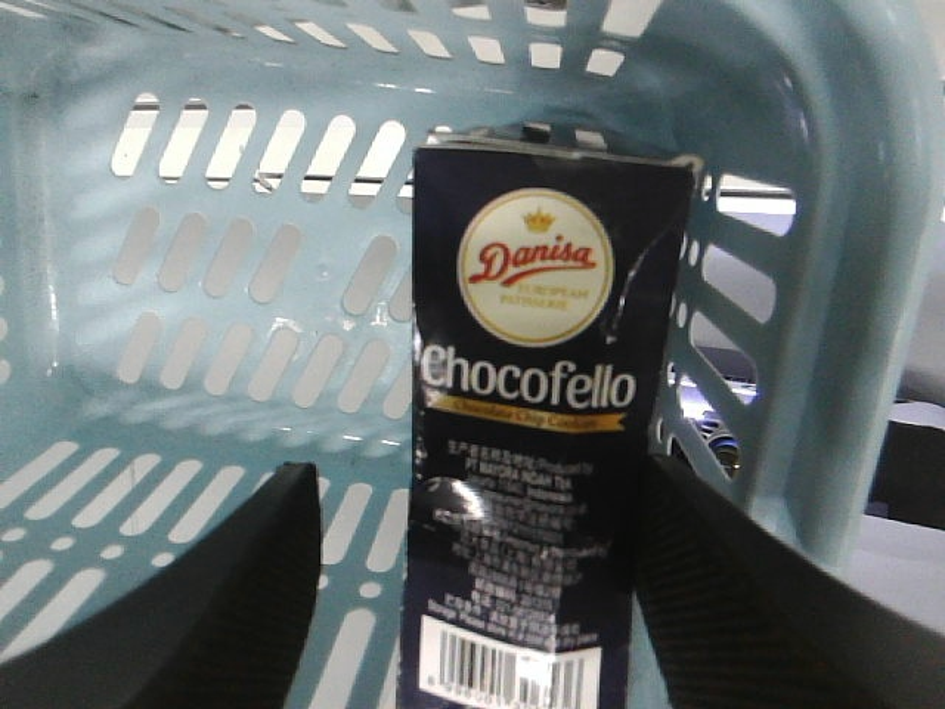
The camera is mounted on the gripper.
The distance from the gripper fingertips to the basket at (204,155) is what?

19.5 cm

